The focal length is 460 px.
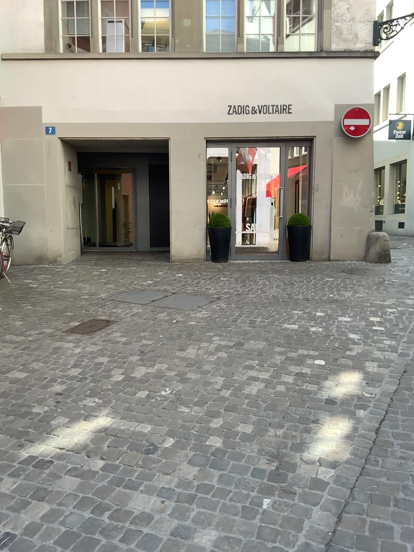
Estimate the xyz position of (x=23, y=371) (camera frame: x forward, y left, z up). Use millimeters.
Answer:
(3627, 1457, -763)

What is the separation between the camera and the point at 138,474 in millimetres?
2281

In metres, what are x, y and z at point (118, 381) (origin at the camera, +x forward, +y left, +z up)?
(3.40, 0.66, -0.79)

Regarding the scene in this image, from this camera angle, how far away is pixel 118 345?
4.18 metres

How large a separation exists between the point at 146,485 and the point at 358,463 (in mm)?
1064

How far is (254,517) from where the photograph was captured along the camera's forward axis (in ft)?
6.45

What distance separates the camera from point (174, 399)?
3.09 meters

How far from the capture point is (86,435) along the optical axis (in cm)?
265

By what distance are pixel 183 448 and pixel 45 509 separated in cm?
75

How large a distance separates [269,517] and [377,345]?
246cm

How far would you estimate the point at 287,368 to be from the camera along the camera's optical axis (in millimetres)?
3574

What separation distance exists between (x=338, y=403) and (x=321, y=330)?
5.13ft

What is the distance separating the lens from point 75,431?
8.87ft

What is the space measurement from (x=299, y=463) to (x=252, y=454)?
0.82ft

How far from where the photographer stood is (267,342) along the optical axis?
4180 mm

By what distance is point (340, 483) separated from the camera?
2.18 m

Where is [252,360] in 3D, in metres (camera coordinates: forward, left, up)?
(3.76, -0.36, -0.70)
